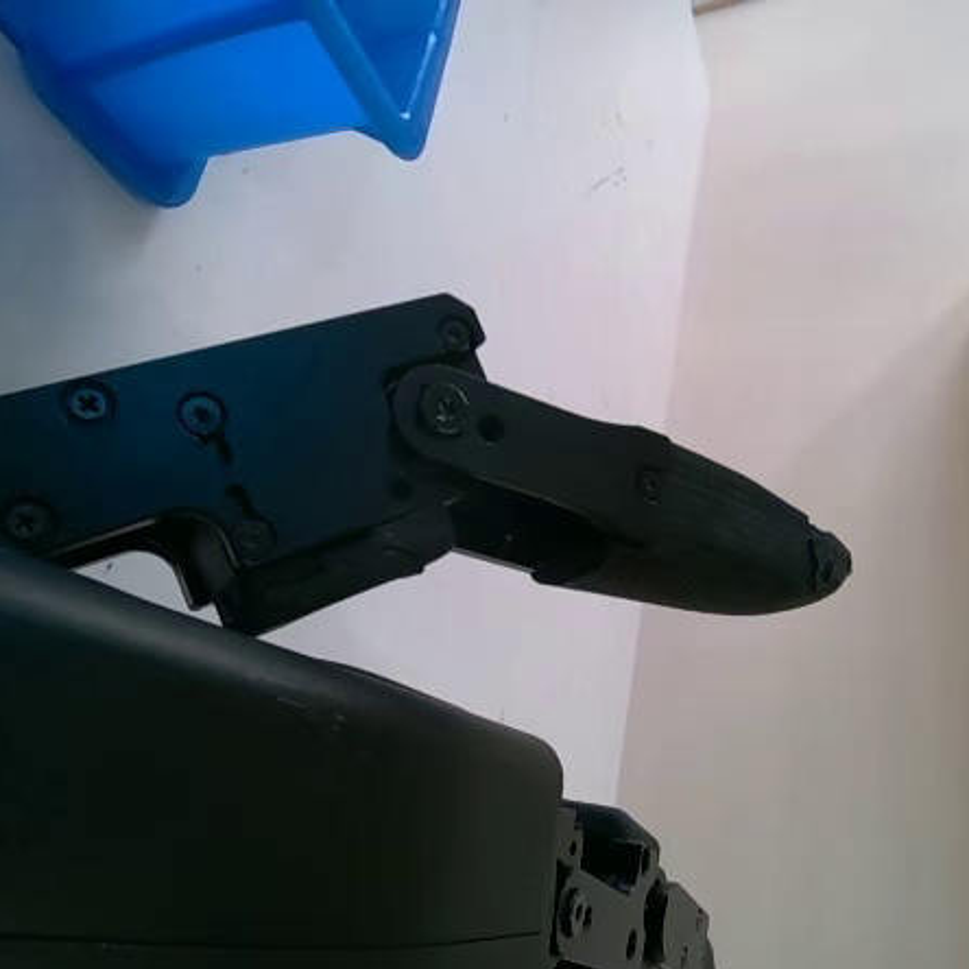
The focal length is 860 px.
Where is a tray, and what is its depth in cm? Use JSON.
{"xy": [225, 75], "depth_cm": 16.3}
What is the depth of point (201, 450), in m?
0.081
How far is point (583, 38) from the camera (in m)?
0.461
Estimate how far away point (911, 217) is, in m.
0.839
